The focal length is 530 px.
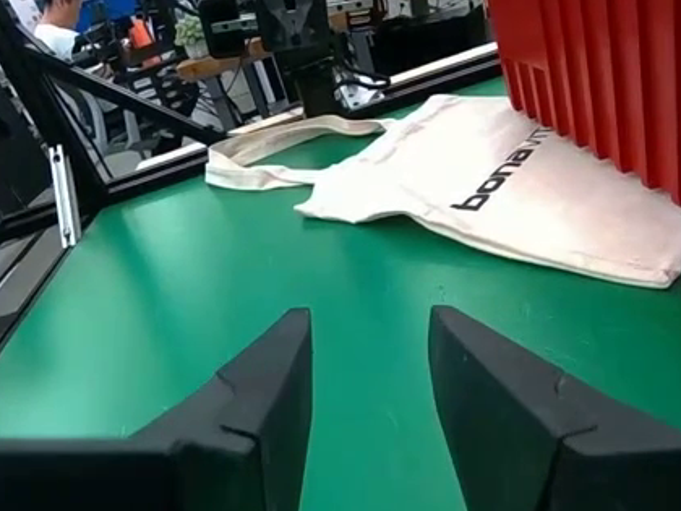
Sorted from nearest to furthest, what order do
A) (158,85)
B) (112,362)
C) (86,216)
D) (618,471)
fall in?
(618,471)
(112,362)
(86,216)
(158,85)

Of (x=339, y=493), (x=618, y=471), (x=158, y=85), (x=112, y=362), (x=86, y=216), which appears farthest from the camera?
(x=158, y=85)

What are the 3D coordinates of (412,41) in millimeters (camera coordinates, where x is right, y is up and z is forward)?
(275, 824, 2029)

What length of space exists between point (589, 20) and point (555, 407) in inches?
15.55

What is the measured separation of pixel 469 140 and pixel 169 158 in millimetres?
503

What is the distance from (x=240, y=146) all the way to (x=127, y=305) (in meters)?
0.31

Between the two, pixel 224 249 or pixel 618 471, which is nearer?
pixel 618 471

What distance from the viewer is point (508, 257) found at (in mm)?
390

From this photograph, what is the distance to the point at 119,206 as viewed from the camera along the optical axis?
0.77 metres

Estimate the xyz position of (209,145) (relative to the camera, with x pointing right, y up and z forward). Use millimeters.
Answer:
(-195, 164, 771)

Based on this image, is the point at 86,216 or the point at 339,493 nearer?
the point at 339,493

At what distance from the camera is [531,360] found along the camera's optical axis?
83 mm

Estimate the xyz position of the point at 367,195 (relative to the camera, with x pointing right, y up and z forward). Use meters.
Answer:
(0.026, 0.059, 0.522)

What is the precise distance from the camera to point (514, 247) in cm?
38.7

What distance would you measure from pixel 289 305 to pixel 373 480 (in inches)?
7.10

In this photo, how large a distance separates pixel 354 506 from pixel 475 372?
20.9cm

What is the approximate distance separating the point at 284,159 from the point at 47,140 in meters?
0.34

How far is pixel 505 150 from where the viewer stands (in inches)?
20.59

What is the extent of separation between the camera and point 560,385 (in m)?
0.07

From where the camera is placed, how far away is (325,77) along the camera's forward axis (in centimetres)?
70.6

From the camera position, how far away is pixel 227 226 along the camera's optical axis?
0.59m

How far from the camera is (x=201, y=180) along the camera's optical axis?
0.75m

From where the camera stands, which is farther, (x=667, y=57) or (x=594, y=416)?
(x=667, y=57)
